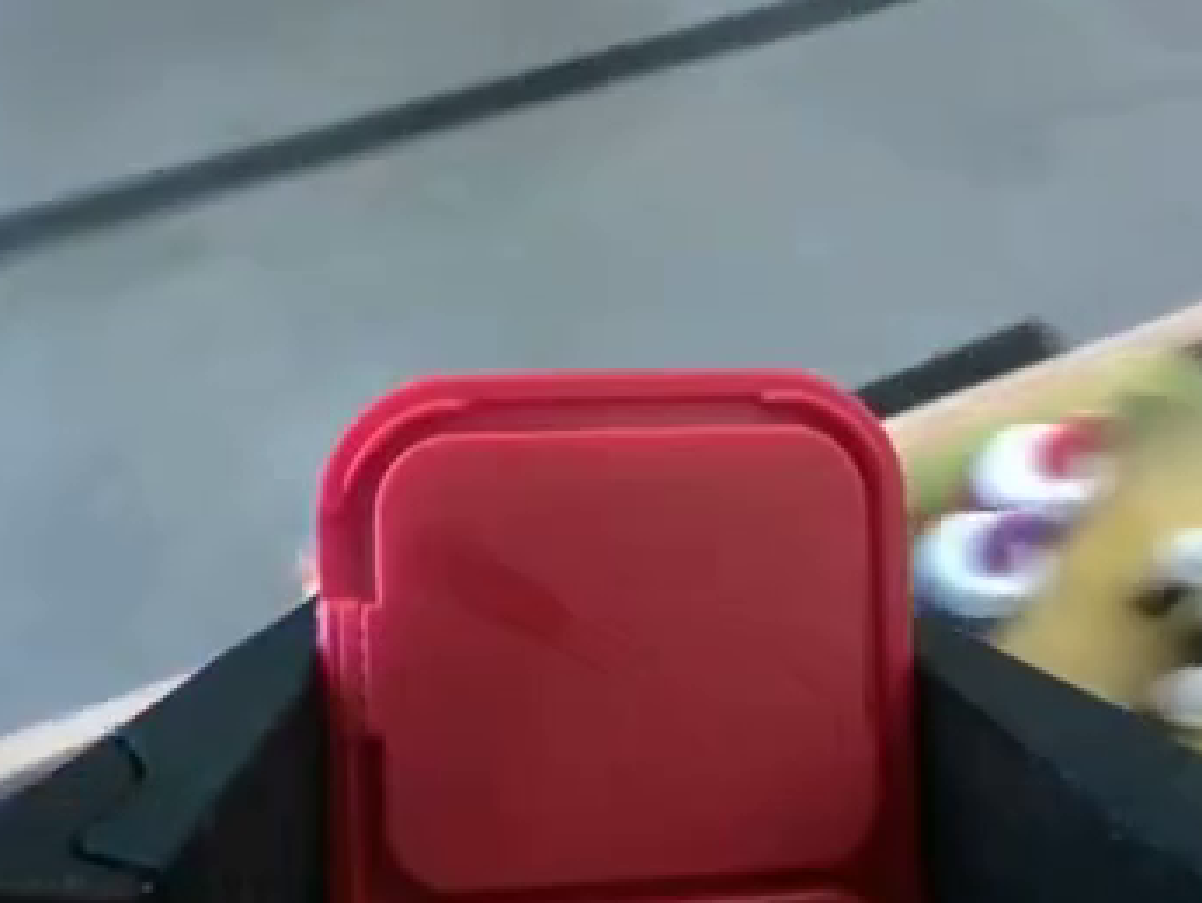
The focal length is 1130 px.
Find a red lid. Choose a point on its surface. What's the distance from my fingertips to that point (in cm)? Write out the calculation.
Where the fingertips would meet: pixel (610, 646), depth: about 11.0 cm
Red lid: pixel (616, 616), depth: about 8.6 cm
Ahead = object depth - fingertip depth = 8.6 - 11.0 = -2.4 cm
Right of the fingertips: about -0.2 cm
Down from the fingertips: about -0.6 cm
Distance = sqrt(ahead^2 + right^2 + down^2) = sqrt((-2.4)^2 + (-0.2)^2 + (-0.6)^2) = 2.5 cm
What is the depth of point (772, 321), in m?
1.525
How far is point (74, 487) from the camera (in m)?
1.373
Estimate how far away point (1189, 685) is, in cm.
35.4
